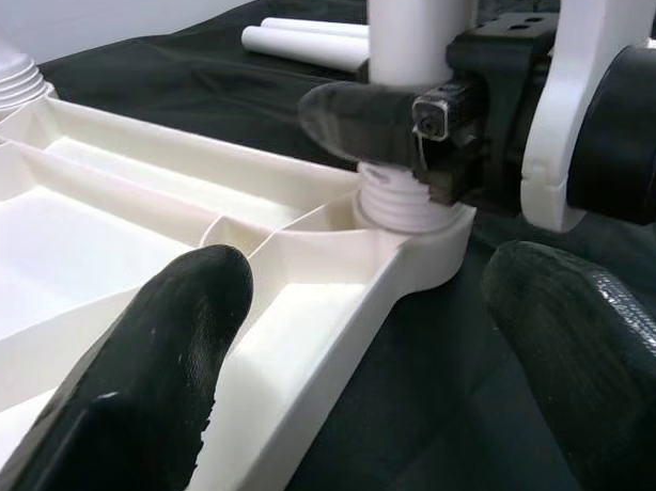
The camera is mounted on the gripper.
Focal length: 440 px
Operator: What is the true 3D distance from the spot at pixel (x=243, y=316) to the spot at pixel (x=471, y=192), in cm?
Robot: 8.1
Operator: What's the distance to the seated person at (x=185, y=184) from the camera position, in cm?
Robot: seated person not found
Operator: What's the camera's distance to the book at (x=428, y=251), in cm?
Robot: no book visible
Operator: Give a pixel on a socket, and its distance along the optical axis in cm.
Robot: (x=414, y=215), 17.4 centimetres
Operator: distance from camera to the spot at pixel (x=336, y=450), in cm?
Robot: 15.4
